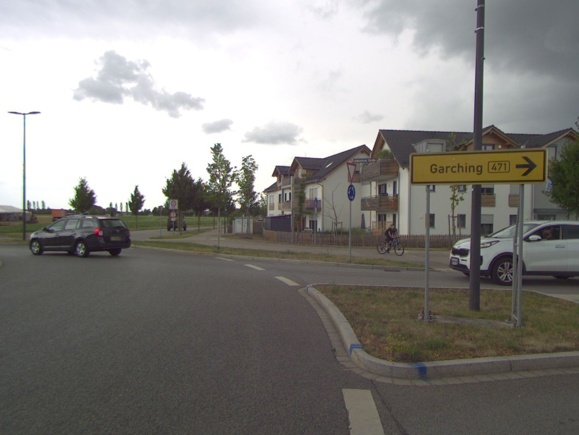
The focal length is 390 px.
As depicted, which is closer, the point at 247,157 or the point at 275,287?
the point at 275,287

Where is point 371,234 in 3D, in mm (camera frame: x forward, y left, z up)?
(27888, -5850, -1156)

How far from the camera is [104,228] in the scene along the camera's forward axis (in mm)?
14101

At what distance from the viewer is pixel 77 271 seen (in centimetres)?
981

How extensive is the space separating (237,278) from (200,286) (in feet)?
4.65

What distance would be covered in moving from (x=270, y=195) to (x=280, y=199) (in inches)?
438

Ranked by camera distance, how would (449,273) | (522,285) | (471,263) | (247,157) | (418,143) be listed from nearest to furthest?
(522,285) < (471,263) < (449,273) < (418,143) < (247,157)

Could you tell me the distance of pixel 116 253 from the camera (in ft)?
50.8

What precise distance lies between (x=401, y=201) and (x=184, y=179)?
20.5 metres

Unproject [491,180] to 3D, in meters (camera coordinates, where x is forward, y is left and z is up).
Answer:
(5.45, -2.82, 0.50)

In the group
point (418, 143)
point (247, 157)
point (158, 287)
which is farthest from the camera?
point (247, 157)

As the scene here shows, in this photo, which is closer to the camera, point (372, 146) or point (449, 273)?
point (449, 273)

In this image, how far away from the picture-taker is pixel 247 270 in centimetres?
1071

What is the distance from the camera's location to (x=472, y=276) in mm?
10737

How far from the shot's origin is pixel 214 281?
874 cm

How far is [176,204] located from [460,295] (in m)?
31.8

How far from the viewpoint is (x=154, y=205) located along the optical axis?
35.7m

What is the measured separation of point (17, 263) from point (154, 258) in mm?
3899

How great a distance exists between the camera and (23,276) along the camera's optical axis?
8883 millimetres

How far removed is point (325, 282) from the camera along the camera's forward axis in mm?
8319

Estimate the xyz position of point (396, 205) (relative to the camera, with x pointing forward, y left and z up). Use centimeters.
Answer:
(3402, -933, 101)

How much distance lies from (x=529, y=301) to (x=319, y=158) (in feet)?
145
